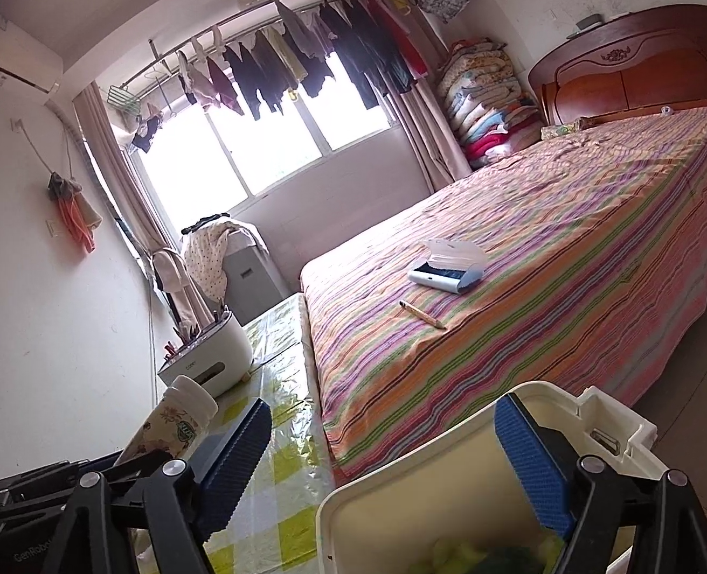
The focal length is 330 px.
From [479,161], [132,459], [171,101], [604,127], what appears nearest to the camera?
[132,459]

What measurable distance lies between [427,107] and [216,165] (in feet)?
6.21

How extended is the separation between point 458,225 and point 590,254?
0.43 metres

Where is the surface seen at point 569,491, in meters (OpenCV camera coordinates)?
(0.052, 0.049, 0.056)

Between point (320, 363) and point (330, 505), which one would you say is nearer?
point (330, 505)

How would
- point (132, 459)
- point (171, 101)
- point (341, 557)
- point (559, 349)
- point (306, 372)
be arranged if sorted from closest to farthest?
point (132, 459), point (341, 557), point (559, 349), point (306, 372), point (171, 101)

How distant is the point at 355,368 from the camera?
17.20 inches

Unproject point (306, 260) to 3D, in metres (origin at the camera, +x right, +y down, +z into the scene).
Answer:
(-0.412, -0.229, 2.878)

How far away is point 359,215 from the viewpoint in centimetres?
289.8

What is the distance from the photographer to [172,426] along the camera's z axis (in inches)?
5.73

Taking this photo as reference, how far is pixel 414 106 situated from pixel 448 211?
2029 millimetres

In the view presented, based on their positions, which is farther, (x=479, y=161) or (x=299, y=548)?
(x=479, y=161)

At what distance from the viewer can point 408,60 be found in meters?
2.13

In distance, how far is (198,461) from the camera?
0.254 ft

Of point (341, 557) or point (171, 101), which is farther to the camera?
point (171, 101)

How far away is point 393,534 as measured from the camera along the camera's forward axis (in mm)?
223

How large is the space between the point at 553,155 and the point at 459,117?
5.178 ft

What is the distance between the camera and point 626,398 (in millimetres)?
428

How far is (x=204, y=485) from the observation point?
0.225 ft

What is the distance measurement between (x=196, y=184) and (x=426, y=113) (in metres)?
2.09

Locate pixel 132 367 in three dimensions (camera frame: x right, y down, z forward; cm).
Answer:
(-92.5, 31.0, 112.4)

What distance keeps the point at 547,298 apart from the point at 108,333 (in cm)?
144.9

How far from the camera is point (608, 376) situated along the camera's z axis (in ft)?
1.34
